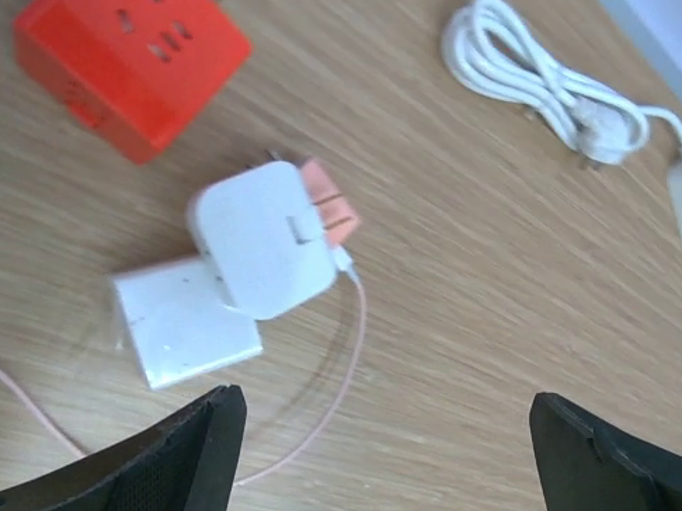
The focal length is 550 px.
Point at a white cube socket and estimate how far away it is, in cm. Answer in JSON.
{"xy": [180, 324], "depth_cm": 24.9}
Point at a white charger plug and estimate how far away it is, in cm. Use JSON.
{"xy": [264, 243], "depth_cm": 24.9}
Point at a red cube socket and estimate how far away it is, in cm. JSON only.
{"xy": [132, 55], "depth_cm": 19.7}
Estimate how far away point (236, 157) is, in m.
0.279
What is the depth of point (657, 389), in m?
0.521
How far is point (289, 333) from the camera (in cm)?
30.9
